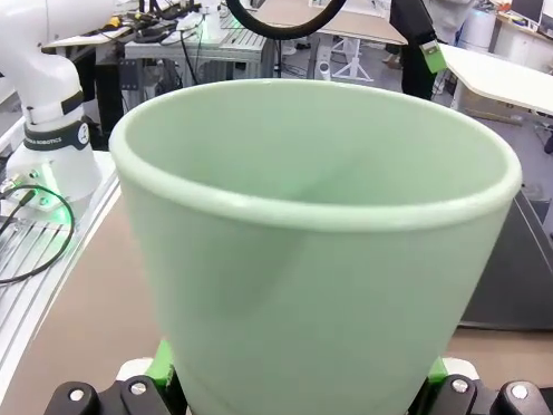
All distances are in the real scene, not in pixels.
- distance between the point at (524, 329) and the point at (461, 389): 36.0 cm
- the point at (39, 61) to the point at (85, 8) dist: 10.9 cm
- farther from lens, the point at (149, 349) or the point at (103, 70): the point at (103, 70)
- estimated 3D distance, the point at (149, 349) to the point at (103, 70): 222.4 cm
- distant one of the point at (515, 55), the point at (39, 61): the point at (515, 55)
